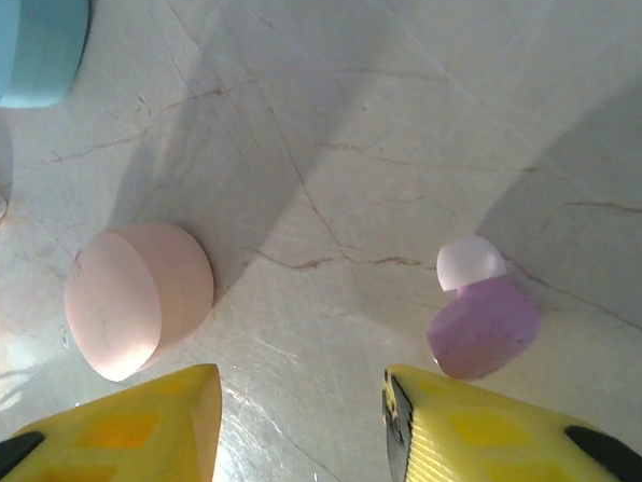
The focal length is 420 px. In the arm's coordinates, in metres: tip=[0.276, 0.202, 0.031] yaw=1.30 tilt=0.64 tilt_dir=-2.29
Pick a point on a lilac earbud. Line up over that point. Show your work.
Lilac earbud: at (483, 328)
Going straight down, the gripper lands at: (346, 348)
Error right in the image ≈ 0.034 m
Error up in the image ≈ 0.017 m
Image right, in the arm's axes = (cos(yaw), sin(yaw)) = (cos(1.30), sin(1.30)) = (0.267, 0.964)
Image up, in the arm's axes = (-sin(yaw), cos(yaw)) = (-0.964, 0.267)
Move = error right * image right + error up * image up = 0.034 * (0.267, 0.964) + 0.017 * (-0.964, 0.267) = (-0.007, 0.037) m
Target = tip + move = (0.276, 0.202) + (-0.007, 0.037) = (0.269, 0.239) m
Length of the move = sqrt((-0.007)^2 + 0.037^2) = 0.038 m
Lined up already (within 0.02 m)? 0.038 >= 0.02, so no
